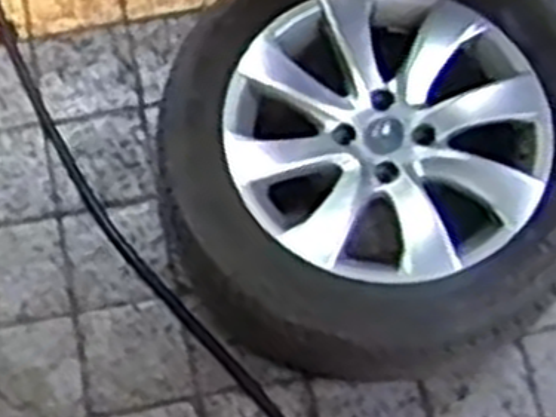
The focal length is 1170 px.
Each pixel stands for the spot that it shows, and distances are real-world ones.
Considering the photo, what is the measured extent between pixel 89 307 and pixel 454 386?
0.53m

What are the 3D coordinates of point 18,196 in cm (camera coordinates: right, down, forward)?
(-38.9, -1.8, 173.3)

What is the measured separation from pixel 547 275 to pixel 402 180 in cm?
22.3

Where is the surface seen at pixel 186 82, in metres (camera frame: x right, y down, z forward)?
(-0.121, -0.166, 1.534)

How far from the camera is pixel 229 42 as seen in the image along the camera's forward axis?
5.148 ft

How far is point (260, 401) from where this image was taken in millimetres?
1617

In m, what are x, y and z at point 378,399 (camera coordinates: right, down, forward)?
(0.138, 0.263, 1.617)

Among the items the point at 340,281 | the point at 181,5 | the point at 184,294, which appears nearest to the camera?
the point at 340,281

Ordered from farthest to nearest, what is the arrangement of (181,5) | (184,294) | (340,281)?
(181,5) → (184,294) → (340,281)

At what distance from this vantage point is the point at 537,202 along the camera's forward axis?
1.52 m

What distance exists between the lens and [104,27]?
6.011 ft

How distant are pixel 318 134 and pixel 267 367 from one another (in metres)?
0.34

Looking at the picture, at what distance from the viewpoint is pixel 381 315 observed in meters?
1.46

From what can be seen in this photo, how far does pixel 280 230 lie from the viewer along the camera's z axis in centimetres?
152.3

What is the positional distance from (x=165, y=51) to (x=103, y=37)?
3.94 inches

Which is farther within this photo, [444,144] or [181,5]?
[181,5]

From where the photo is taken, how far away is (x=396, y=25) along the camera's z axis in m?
1.70

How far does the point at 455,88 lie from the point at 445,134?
0.07m

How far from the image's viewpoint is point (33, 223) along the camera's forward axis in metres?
1.72

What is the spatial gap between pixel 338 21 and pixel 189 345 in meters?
0.50

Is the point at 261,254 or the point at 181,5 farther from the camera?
the point at 181,5

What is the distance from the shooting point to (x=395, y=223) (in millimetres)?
1557
